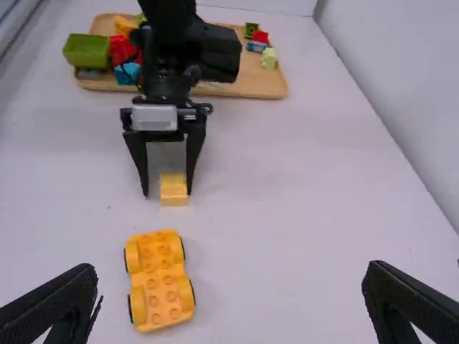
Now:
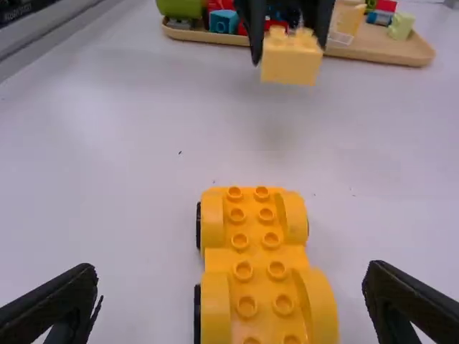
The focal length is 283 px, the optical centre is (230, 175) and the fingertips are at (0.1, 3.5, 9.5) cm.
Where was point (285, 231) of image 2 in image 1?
[171, 257]
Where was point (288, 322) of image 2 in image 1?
[172, 303]
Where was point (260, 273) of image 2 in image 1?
[159, 282]
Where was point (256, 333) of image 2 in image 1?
[158, 311]
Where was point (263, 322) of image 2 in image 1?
[161, 306]
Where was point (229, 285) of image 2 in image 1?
[144, 291]
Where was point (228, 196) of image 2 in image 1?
[140, 241]
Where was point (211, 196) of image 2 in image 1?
[131, 244]
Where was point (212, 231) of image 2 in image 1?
[133, 264]
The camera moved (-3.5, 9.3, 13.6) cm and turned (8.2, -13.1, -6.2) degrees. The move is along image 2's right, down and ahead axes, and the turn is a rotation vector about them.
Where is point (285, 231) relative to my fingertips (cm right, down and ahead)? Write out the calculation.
Same point in image 1: (171, 257)
Lens distortion: small
Without the rotation = (171, 257) rotated by (-8.2, 13.1, 6.2) degrees = (224, 297)
Disparity in y = 297 − 231 = 66 px
Pixels from centre = 297 − 175 = 122 px
Depth = (focal length × move down − pixels from centre × move ahead) ÷ disparity = (283 × 9.3 − 122 × 13.6) ÷ 66 = (2631.9 − 1659.2) ÷ 66 = 972.7 ÷ 66 = 14.7 cm
Right of the camera = (x − centre x) × depth ÷ focal length = (285 − 230) × 14.7 ÷ 283 = 2.9 cm
Down from the camera = (y − centre y) × depth ÷ focal length = (231 − 175) × 14.7 ÷ 283 = 2.9 cm
From the fingertips = (right, down, depth) − fingertips = (2.9, 2.9, 14.7) − (0.1, 3.5, 9.5) = (2.8, -0.6, 5.2) cm
Between the fingers? no
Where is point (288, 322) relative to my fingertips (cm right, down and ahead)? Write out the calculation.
Same point in image 1: (172, 303)
Lens distortion: small
Without the rotation = (172, 303) rotated by (-8.2, 13.1, 6.2) degrees = (219, 347)
Disparity in x = 219 − 288 = -69 px
Pixels from centre = 219 − 230 = -11 px
Depth = (focal length × move right − pixels from centre × move ahead) ÷ disparity = (283 × (-3.5) − (-11) × 13.6) ÷ (-69) = (-990.5 − (-149.6)) ÷ (-69) = -840.9 ÷ (-69) = 12.2 cm
Right of the camera = (x − centre x) × depth ÷ focal length = (288 − 230) × 12.2 ÷ 283 = 2.5 cm
Down from the camera = (y − centre y) × depth ÷ focal length = (322 − 175) × 12.2 ÷ 283 = 6.3 cm
From the fingertips = (right, down, depth) − fingertips = (2.5, 6.3, 12.2) − (0.1, 3.5, 9.5) = (2.4, 2.8, 2.7) cm
Between the fingers? no
